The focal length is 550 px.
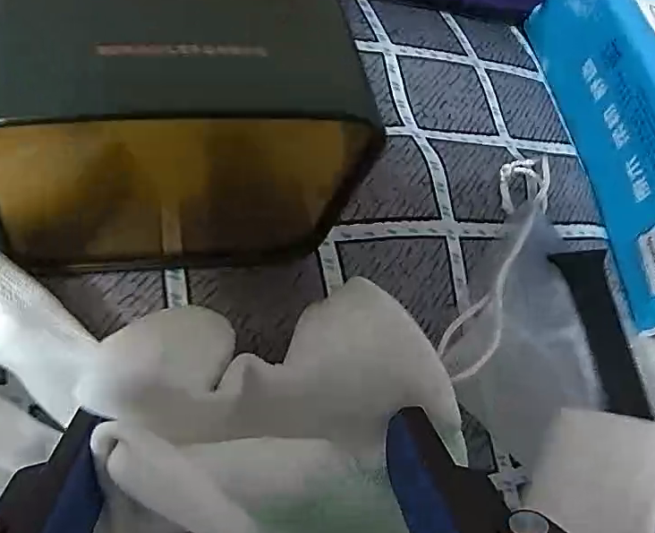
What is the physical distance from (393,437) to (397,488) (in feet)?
0.035

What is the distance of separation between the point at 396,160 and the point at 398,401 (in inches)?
3.46

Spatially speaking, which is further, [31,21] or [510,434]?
[510,434]

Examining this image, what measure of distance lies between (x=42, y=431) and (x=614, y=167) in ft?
0.700

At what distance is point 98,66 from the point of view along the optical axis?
0.084 m

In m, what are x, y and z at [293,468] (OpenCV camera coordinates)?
(-0.006, 0.039, 0.101)

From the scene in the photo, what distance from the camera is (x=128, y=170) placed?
96mm

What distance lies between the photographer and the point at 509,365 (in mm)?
161

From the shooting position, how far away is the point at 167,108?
8.5 centimetres

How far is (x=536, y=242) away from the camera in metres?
0.185

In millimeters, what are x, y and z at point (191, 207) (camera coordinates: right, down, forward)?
(-29, -13, 114)

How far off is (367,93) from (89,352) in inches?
3.02

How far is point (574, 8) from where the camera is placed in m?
0.204

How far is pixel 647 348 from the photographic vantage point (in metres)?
0.185

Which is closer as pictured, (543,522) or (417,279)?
(543,522)

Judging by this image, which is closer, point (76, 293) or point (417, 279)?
point (76, 293)

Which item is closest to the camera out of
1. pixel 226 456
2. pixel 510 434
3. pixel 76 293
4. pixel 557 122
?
pixel 226 456

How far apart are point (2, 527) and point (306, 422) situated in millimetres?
66

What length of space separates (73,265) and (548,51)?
21.8cm

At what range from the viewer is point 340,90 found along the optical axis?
99 mm

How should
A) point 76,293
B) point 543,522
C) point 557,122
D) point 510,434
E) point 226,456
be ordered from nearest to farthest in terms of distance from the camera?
1. point 543,522
2. point 226,456
3. point 76,293
4. point 510,434
5. point 557,122

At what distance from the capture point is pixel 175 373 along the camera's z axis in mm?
105

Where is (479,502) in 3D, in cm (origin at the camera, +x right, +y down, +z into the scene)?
(2.6, 3.8, 8.2)
